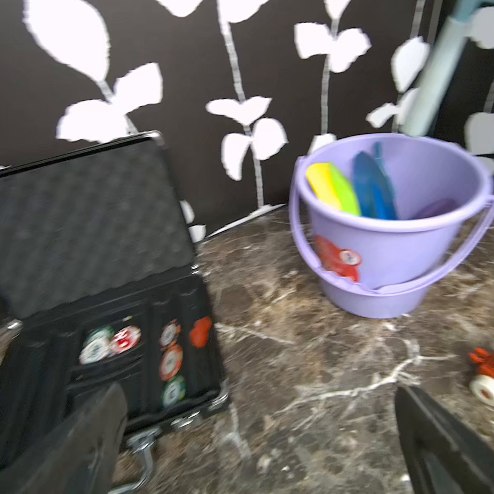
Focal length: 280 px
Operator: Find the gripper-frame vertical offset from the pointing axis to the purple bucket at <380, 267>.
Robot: down 80 mm
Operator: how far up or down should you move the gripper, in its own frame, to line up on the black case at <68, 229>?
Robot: down 82 mm
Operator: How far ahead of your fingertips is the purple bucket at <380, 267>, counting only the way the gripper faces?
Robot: about 206 mm
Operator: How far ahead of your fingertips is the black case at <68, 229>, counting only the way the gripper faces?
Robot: about 306 mm
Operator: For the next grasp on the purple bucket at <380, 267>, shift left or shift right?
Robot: right
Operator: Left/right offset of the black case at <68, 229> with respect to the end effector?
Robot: left 272 mm
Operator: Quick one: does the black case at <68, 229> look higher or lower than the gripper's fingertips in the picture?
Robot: higher
